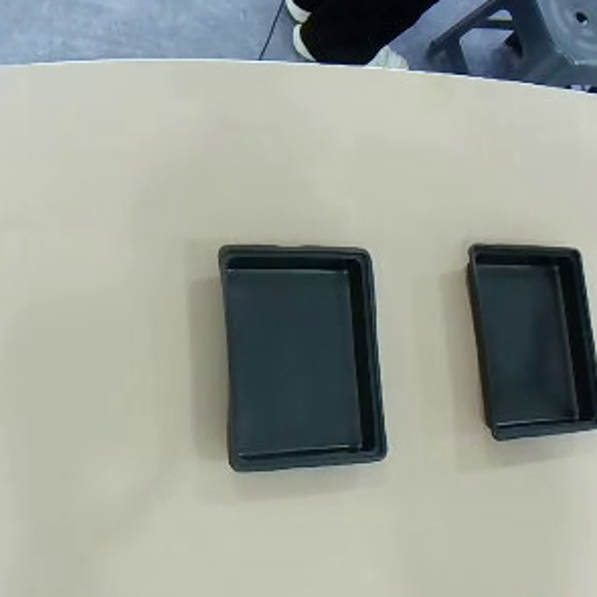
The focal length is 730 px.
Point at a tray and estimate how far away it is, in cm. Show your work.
Location: (300, 302)
Endpoints: (297, 248), (308, 466)
Size in the image = √((308 - 297)² + (466 - 248)²) = 218 px
Physical size ≈ 18.9 cm
Depth = focal length · physical size / size in the image = 730 · 18.9 / 218 = 63.3 cm
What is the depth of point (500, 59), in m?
1.769
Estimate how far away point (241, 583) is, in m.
0.612
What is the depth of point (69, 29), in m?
1.441
